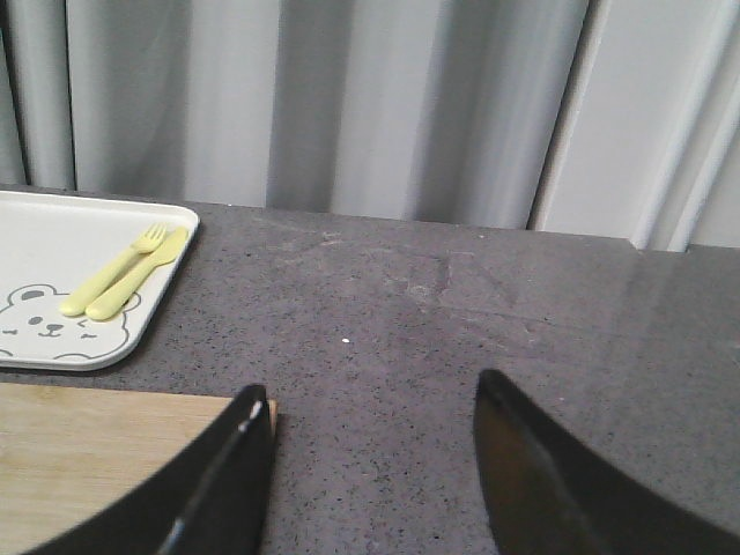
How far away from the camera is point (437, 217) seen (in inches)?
28.13

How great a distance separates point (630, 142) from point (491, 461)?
62.9 cm

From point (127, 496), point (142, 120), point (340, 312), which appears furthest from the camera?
point (142, 120)

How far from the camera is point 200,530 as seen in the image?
2.88 inches

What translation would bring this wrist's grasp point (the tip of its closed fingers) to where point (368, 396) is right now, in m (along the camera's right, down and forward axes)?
(-0.002, 0.066, 0.305)

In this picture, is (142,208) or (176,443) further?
(142,208)

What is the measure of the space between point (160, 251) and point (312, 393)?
234mm

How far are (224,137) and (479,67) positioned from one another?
30.3cm

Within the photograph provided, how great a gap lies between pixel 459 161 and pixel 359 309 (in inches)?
10.30

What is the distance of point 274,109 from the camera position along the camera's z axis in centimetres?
64.5

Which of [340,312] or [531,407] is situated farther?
[340,312]

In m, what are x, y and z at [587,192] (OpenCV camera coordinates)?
(0.262, -0.085, 0.675)

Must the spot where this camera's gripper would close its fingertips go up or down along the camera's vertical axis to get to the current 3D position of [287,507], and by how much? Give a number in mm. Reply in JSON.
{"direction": "down", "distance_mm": 109}

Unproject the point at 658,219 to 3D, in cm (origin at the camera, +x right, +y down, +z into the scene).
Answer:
(34.7, -5.4, 68.1)

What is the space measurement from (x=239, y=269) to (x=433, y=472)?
28.0 cm

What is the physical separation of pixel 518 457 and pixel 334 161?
2.028 feet

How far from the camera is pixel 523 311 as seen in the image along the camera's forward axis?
1.779 ft

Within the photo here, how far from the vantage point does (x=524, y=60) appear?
620mm

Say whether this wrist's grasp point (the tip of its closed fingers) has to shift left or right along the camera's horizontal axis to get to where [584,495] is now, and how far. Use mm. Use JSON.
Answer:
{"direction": "right", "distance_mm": 24}

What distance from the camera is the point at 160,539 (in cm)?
6.4

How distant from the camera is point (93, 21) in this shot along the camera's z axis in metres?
0.59

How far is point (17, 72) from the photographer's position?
614mm

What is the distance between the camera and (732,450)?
16.26 inches

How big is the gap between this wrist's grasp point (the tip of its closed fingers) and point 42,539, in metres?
0.26

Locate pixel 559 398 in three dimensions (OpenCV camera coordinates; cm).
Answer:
(14.9, 10.4, 44.2)

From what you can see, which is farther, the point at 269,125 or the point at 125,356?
the point at 269,125

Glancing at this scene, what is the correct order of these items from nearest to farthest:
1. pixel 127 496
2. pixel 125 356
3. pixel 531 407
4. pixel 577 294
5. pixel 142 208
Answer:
pixel 127 496
pixel 531 407
pixel 125 356
pixel 577 294
pixel 142 208
